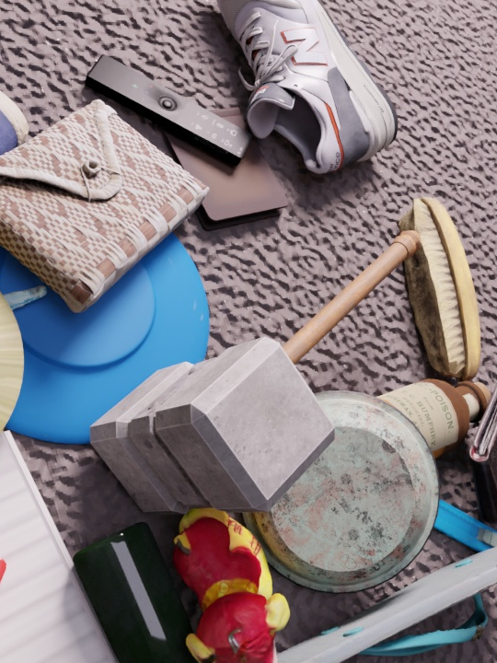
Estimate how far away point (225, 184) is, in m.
0.760
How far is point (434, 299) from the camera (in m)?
0.789
